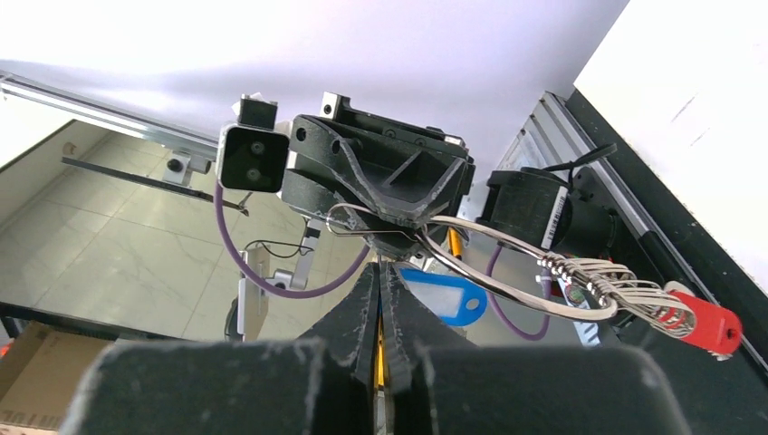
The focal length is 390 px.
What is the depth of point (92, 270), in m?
2.549
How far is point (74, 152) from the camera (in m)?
2.814
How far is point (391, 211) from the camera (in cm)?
14.3
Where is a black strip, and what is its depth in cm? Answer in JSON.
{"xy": [732, 285], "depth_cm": 29.2}
